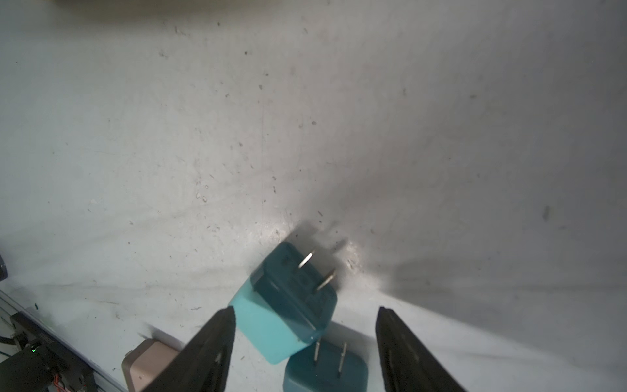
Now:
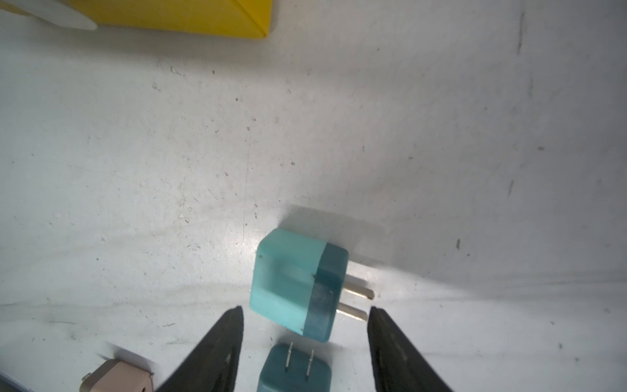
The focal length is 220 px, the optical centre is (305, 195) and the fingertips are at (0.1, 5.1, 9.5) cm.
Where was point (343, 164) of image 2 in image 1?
[376, 116]
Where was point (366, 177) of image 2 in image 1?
[409, 130]
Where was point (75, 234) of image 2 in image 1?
[109, 219]
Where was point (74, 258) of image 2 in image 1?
[110, 242]
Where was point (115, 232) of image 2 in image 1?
[141, 215]
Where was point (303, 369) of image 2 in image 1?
[334, 364]
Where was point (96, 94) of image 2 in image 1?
[110, 72]
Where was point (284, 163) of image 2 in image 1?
[304, 123]
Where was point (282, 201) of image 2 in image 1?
[303, 170]
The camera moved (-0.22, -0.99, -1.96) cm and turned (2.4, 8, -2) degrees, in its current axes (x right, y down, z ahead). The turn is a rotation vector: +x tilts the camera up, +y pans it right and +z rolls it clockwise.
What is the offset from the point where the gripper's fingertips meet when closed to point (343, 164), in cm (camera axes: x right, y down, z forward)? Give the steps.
In image 1: (376, 116)
Lens distortion: small
Corrected for the turn = (376, 116) rotated by (-2.4, -8, 2) degrees = (345, 131)
Parallax in y = 131 - 164 = -33 px
Pixels from centre = 131 - 195 = -64 px
Depth = (focal length * move down - pixels from centre * move ahead) / parallax = (220 * (-0.99) - (-64) * (-1.96)) / (-33) = (-217.8 - 125.44) / (-33) = -343.24 / (-33) = 10.4 cm
Right of the camera = (x - centre x) * depth / focal length = (343 - 305) * 10.4 / 220 = 1.8 cm
Down from the camera = (y - centre y) * depth / focal length = (164 - 195) * 10.4 / 220 = -1.5 cm
From the fingertips = (right, down, depth) - fingertips = (1.8, -1.5, 10.4) - (0.1, 5.1, 9.5) = (1.7, -6.6, 0.9) cm
Between the fingers? no
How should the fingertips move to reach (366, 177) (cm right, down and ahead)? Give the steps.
In image 1: (409, 130)
Lens distortion: small, but non-square pixels can throw off triangulation
Depth by eye: about 11.1 cm
Right of the camera = (x - centre x) * depth / focal length = (366 - 305) * 11.1 / 220 = 3.1 cm
Down from the camera = (y - centre y) * depth / focal length = (177 - 195) * 11.1 / 220 = -0.9 cm
From the fingertips = (right, down, depth) - fingertips = (3.1, -0.9, 11.1) - (0.1, 5.1, 9.5) = (3.0, -6.0, 1.6) cm
Between the fingers? no
